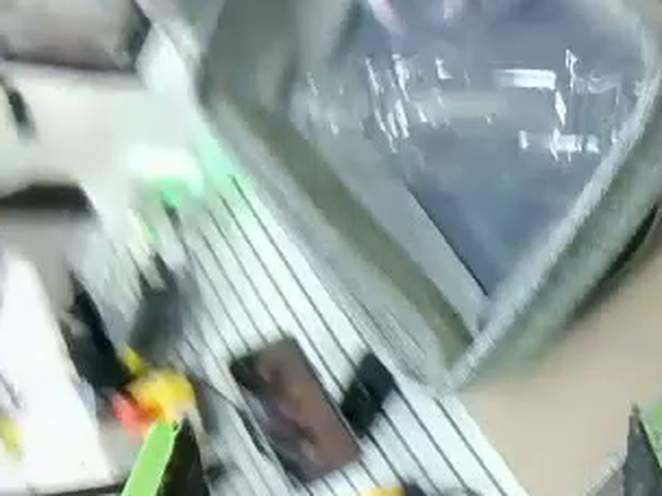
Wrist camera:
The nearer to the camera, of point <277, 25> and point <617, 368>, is point <617, 368>.
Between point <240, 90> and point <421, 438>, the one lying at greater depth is point <421, 438>.
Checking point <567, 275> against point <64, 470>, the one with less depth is point <567, 275>.
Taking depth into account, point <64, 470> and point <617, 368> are 83 cm apart.
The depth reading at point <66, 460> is 100 cm.
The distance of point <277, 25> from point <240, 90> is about 5 cm.
